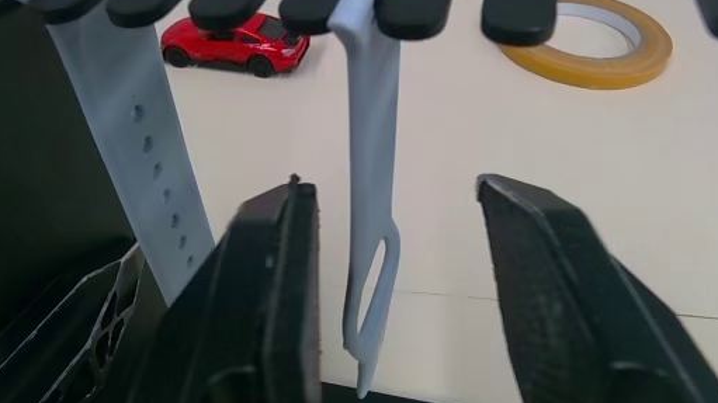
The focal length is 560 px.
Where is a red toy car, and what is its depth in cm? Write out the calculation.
Position in the image: (259, 47)
Endpoints: (165, 33), (306, 50)
Apparent span = √((306 − 165)² + (50 − 33)²) = 142 px
Actual span ≈ 9.7 cm
Depth = focal length × actual span / apparent span = 560 × 9.7 / 142 = 38.3 cm
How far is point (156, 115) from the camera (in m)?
0.094
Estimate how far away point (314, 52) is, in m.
0.379
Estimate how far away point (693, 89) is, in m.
0.333
